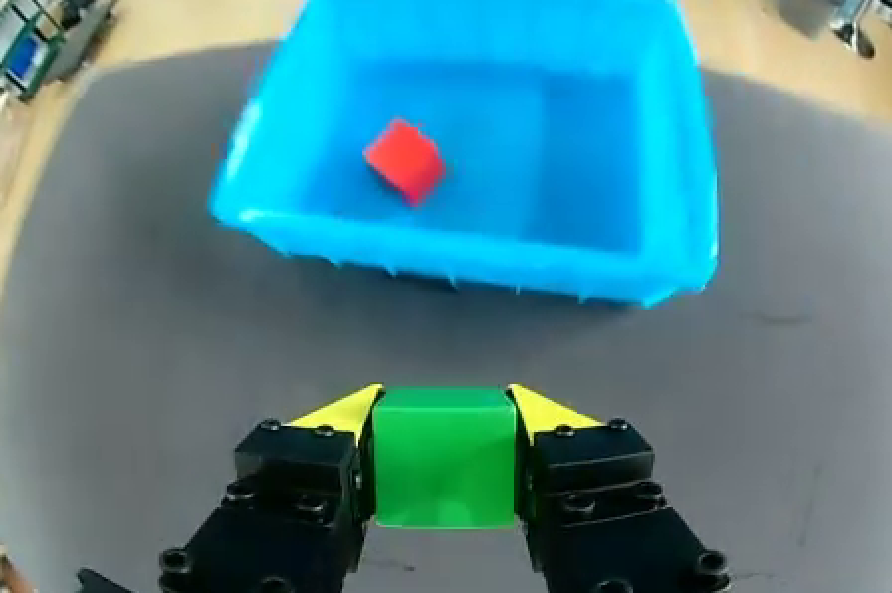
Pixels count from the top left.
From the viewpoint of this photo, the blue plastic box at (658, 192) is 21 centimetres away.
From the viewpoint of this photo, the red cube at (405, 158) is 22 centimetres away.
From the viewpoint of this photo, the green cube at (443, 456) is 9 centimetres away.
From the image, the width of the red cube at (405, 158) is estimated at 4 centimetres.
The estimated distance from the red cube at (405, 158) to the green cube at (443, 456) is 16 centimetres.
